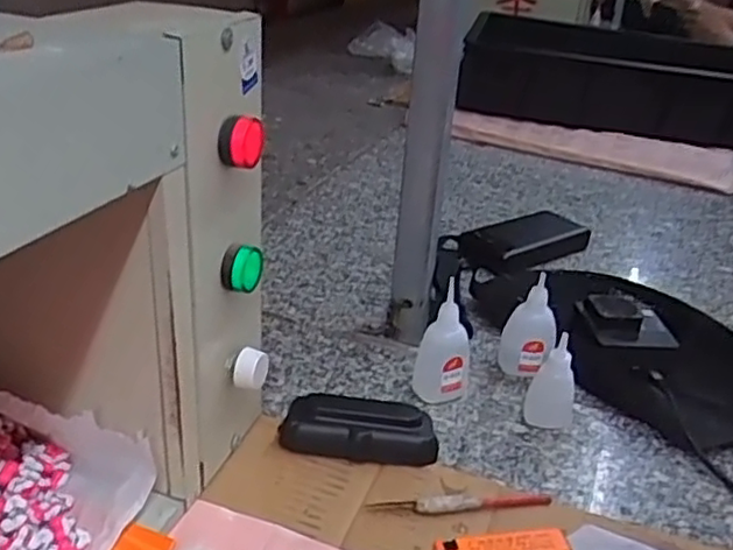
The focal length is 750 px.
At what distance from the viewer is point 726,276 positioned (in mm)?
813

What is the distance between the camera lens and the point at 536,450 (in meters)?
0.545

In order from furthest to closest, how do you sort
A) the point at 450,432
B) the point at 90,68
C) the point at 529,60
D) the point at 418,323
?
the point at 529,60
the point at 418,323
the point at 450,432
the point at 90,68

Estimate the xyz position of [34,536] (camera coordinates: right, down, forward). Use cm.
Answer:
(-17.8, 14.0, 40.3)

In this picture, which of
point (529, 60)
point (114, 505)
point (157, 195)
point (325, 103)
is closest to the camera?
point (157, 195)

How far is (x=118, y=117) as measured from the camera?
334mm

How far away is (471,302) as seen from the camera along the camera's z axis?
28.33 inches

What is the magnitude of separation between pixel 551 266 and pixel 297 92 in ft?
2.215

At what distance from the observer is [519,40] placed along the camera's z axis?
1087 millimetres

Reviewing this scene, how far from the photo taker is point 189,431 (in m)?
0.439

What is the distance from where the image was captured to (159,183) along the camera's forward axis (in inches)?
14.03

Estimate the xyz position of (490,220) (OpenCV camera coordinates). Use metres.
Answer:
(0.154, -0.067, 0.937)

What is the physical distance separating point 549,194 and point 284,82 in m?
0.573

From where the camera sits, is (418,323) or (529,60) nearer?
(418,323)

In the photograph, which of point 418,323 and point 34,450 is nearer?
point 34,450

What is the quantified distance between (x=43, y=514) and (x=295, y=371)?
0.232 metres

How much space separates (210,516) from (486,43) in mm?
859

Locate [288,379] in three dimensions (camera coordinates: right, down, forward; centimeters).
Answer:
(-6.2, 8.3, 59.7)

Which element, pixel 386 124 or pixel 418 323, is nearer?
pixel 418 323

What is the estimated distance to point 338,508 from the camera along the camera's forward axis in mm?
473

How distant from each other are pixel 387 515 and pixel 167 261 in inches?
8.40

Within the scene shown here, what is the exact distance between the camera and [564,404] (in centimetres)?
56.1

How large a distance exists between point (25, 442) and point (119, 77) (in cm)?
24.7
